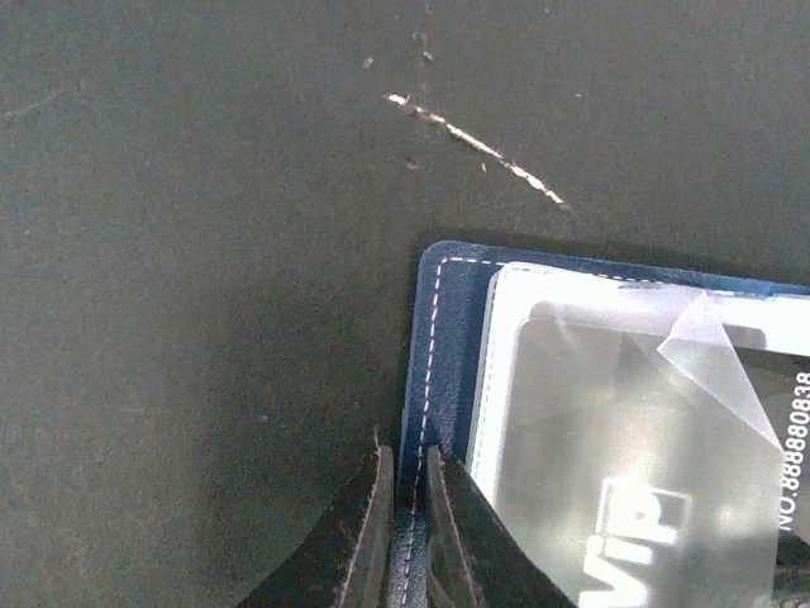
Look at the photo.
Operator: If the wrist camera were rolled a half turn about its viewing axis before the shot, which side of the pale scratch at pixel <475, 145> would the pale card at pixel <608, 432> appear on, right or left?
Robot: left
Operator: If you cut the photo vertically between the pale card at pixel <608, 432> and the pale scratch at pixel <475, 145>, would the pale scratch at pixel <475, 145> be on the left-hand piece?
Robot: yes
